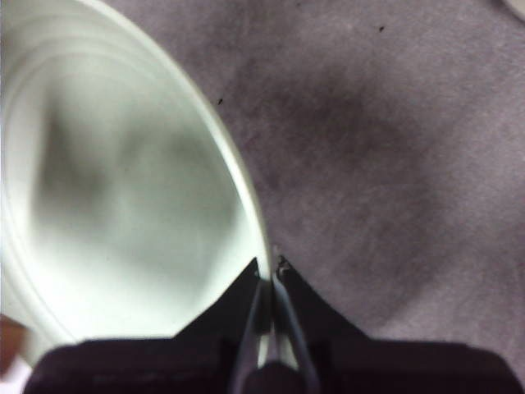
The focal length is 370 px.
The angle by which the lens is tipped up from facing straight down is 31 deg.
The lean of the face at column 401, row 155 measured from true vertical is 90 deg.
